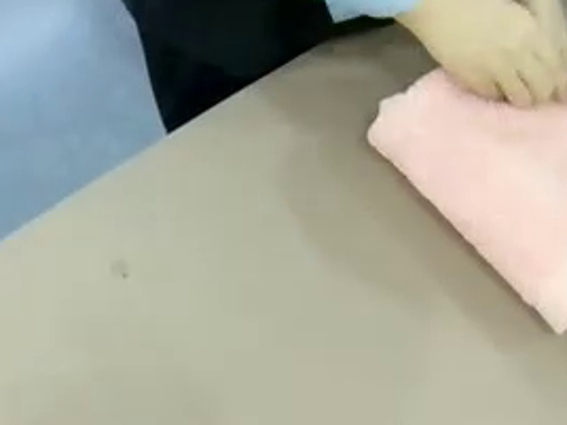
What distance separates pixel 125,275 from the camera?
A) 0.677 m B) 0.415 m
A
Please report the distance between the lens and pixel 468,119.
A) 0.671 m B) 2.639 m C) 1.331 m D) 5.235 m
A
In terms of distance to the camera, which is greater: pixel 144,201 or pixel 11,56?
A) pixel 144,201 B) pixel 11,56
B
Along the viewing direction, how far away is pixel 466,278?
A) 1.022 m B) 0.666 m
B
